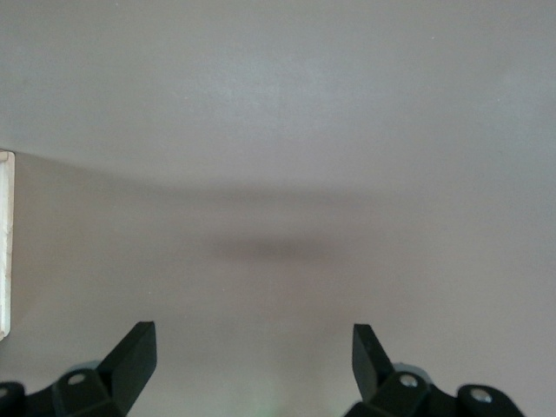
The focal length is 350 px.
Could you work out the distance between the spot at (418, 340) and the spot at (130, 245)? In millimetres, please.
around 527 mm
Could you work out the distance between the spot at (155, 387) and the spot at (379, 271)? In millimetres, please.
around 540 mm
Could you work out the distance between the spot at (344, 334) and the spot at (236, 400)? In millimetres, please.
around 276 mm
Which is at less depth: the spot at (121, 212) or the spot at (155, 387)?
the spot at (121, 212)
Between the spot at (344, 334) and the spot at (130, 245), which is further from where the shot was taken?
the spot at (344, 334)
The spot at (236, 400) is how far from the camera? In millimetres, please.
around 735 mm
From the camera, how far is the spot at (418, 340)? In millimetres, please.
around 620 mm
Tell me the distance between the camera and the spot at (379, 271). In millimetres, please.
around 592 mm
